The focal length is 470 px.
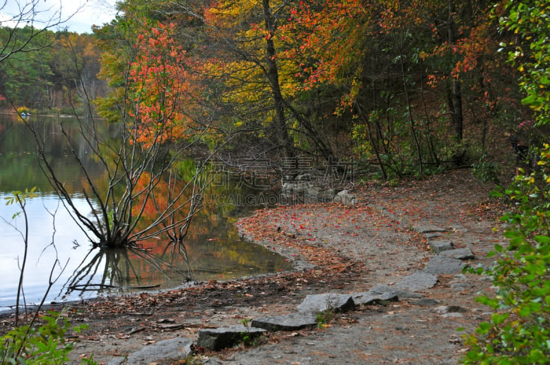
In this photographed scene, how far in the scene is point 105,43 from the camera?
28.5 meters

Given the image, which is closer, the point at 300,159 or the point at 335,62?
the point at 335,62

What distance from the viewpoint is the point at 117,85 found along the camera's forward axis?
27812 mm

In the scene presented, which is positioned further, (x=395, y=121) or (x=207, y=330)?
(x=395, y=121)

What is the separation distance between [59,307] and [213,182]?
1480 cm

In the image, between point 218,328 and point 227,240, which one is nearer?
point 218,328

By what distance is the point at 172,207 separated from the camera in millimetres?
12984

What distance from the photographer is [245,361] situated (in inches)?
139

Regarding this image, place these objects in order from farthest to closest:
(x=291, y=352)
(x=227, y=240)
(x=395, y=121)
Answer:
(x=395, y=121), (x=227, y=240), (x=291, y=352)

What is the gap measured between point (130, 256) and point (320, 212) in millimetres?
5155

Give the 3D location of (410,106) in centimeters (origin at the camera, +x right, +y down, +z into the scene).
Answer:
(416, -233, 1442)

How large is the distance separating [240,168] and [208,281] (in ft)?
30.3

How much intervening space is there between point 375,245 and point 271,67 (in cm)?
895

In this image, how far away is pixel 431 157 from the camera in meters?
14.6

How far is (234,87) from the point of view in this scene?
16.4 metres

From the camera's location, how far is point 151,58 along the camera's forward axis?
35.7 feet

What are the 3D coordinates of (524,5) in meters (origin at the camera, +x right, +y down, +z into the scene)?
(1.81, -1.29, 3.41)

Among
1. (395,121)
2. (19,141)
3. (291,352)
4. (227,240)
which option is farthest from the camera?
(19,141)

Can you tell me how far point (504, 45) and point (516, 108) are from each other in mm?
5859

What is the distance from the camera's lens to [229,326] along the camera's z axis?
4262mm

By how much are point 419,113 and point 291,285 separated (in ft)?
37.2

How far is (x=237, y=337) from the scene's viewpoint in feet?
13.0

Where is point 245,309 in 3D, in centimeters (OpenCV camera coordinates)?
(-36, 151, 557)
